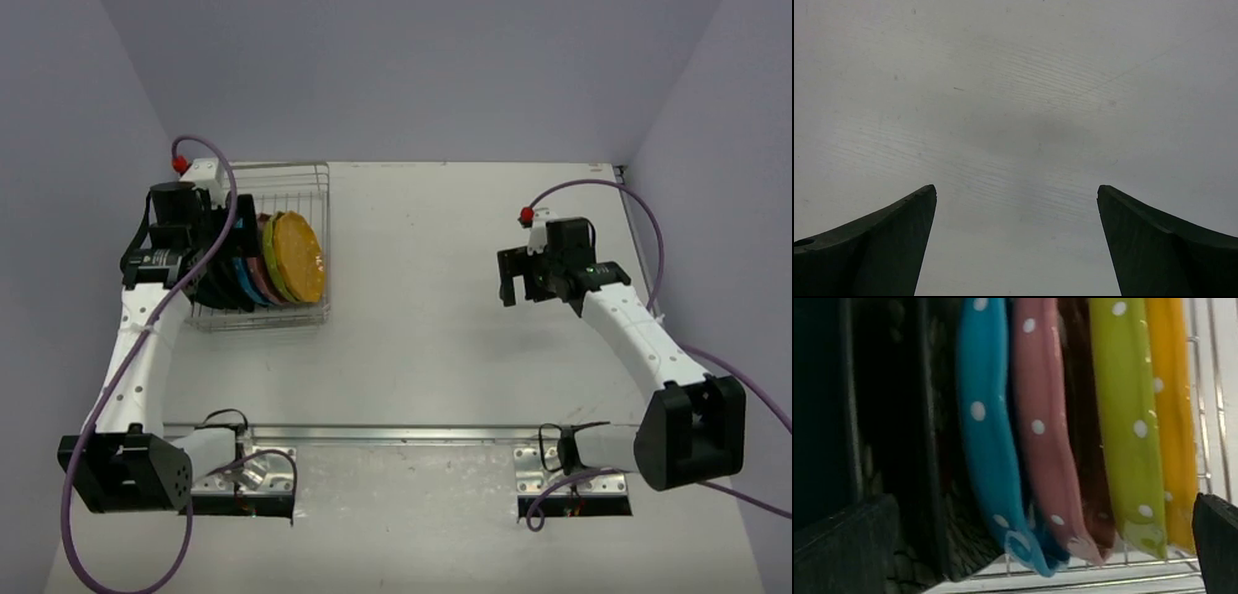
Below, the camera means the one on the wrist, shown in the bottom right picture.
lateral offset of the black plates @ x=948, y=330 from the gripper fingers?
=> 4.1 cm left
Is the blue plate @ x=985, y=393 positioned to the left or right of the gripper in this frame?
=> left
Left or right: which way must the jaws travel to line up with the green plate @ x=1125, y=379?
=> right
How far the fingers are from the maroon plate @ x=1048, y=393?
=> ~7.0 cm
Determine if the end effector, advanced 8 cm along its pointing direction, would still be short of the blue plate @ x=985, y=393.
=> no
